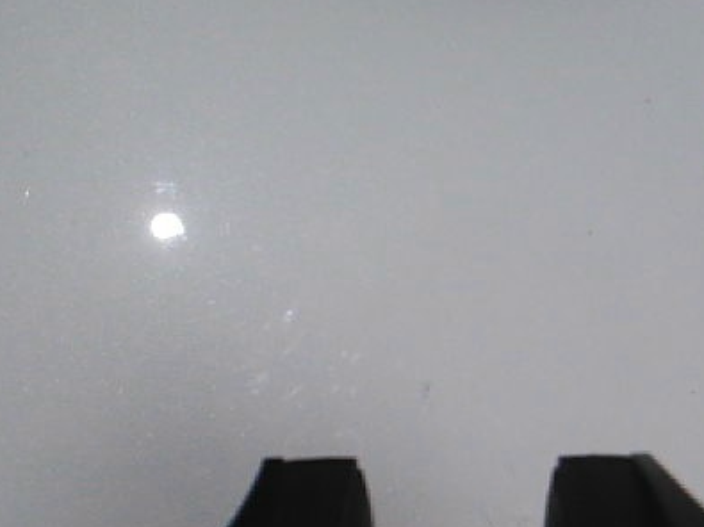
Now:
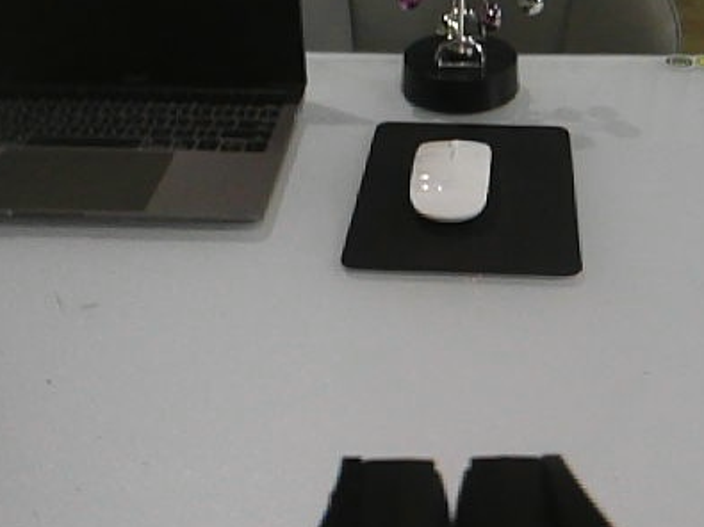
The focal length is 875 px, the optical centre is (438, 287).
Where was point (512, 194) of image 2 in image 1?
out of view
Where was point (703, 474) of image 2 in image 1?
[691, 236]
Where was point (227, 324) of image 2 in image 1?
out of view
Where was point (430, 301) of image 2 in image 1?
out of view
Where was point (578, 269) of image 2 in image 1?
out of view
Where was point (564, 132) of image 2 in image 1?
out of view
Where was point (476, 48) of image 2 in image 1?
out of view
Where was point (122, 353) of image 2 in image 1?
out of view
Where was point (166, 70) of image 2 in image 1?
out of view
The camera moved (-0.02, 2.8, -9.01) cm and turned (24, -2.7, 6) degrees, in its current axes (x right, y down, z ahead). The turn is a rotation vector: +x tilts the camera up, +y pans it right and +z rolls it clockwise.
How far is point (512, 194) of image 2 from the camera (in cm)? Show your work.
Same point in image 1: out of view, so can't triangulate
Depth by eye ≈ 66.6 cm
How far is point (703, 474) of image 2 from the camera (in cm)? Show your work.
Same point in image 1: (691, 236)
Lens distortion: small
With the camera's turn undone = (691, 236) rotated by (-24, 2.7, -6) degrees = (767, 587)
Disparity in y = 587 - 474 = 113 px
Pixels from centre = 587 - 287 = 300 px
Depth = (focal length * move down - pixels from centre * move ahead) / disparity = (875 * 2.8 - 300 * (-9.01)) / 113 = (2450 - (-2703)) / 113 = 5153 / 113 = 45.6 cm
